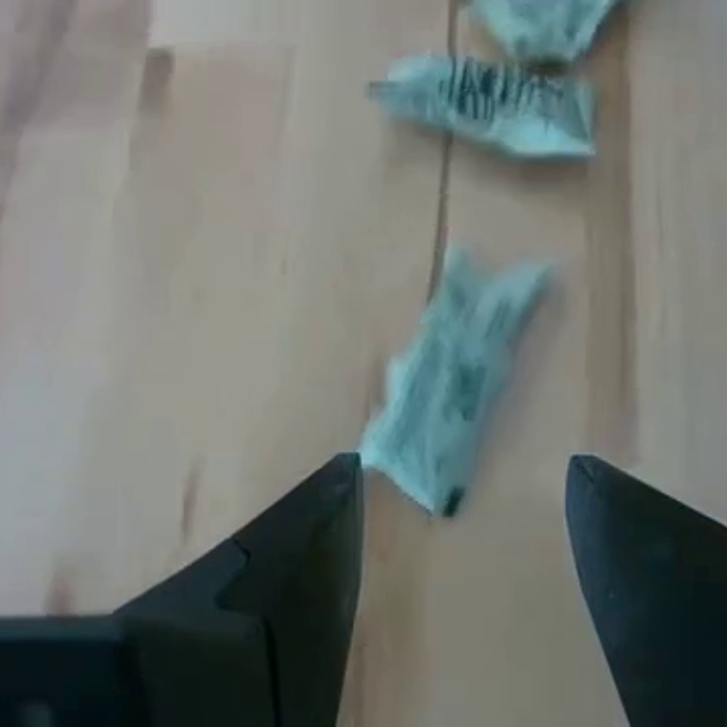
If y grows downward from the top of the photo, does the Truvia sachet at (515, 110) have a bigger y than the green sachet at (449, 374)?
no
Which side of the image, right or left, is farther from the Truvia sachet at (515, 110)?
left
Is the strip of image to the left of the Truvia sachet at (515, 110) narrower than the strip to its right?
no
